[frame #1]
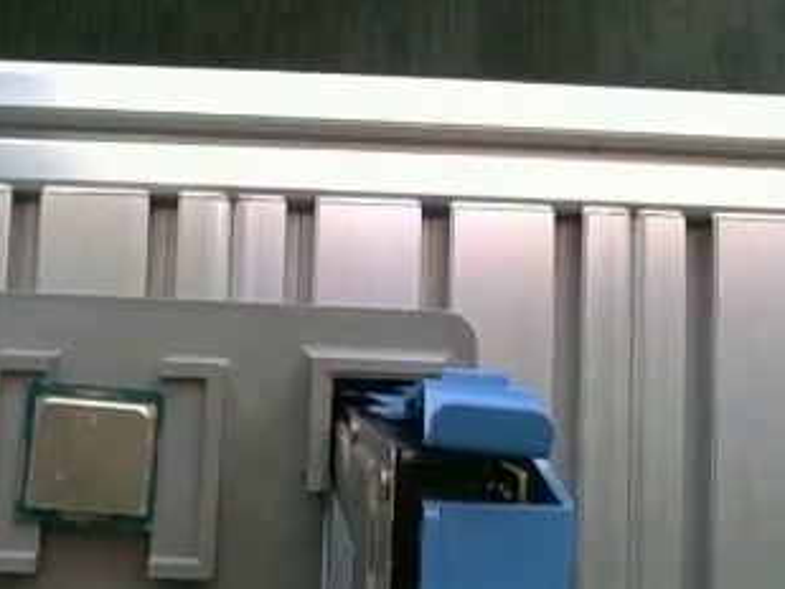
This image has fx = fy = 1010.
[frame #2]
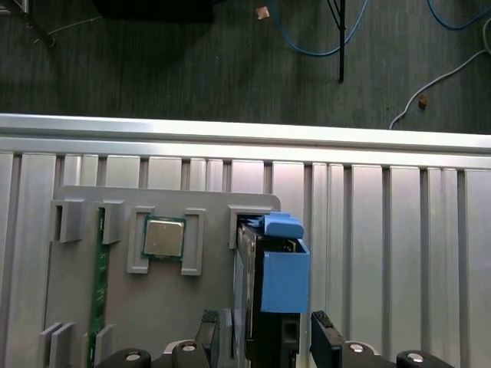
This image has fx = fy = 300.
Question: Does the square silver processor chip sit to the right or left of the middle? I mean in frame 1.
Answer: left

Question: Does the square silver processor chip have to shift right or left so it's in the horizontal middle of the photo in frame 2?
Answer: right

